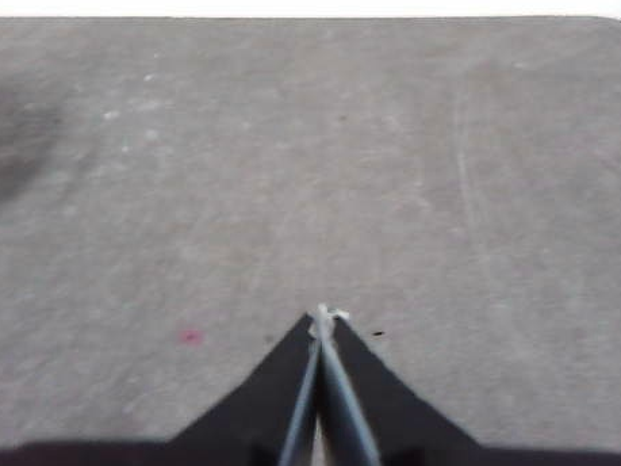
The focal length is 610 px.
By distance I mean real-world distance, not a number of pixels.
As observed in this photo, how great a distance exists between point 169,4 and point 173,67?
16.8 cm

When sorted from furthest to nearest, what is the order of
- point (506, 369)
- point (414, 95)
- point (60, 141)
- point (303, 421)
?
1. point (414, 95)
2. point (60, 141)
3. point (506, 369)
4. point (303, 421)

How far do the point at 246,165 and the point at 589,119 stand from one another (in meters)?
0.28

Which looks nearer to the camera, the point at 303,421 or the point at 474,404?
the point at 303,421

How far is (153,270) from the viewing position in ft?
1.10

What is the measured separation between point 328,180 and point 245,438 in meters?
0.34

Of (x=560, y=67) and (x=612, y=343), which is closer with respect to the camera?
(x=612, y=343)

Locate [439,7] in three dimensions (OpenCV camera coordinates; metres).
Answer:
(0.154, -0.270, 0.718)

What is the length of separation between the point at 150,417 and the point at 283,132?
0.27 meters

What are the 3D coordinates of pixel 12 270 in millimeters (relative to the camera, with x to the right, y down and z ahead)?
(-159, 20, 333)

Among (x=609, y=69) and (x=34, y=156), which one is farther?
(x=609, y=69)

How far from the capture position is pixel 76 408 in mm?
261

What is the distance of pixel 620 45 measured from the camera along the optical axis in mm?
644

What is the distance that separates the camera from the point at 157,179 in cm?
41.2

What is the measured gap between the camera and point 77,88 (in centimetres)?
53.9

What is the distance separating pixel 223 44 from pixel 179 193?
29.7 cm

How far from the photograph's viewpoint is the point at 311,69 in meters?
0.58

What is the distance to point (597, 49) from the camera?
2.068 feet

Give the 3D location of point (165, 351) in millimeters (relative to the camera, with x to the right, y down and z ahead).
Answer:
(-67, 55, 287)

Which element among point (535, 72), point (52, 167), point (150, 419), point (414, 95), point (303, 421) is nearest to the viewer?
point (303, 421)

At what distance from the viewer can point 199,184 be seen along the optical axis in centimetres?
40.7

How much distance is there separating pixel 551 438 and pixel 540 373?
0.03 metres

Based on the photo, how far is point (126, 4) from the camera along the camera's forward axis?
70.8cm
